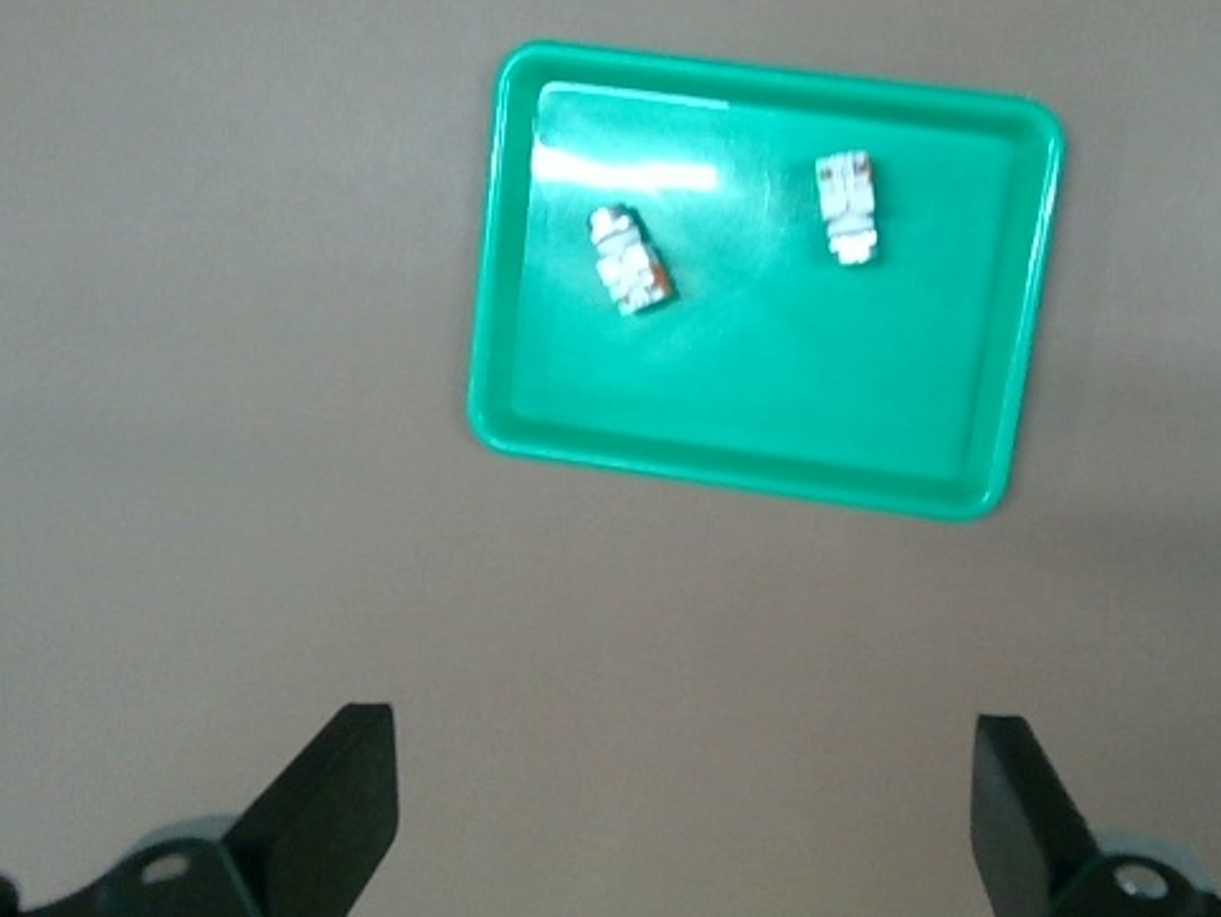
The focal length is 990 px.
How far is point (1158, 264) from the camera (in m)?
0.593
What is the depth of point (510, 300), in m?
0.620
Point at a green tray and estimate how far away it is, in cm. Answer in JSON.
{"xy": [804, 376], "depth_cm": 61.9}
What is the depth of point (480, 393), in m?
0.618
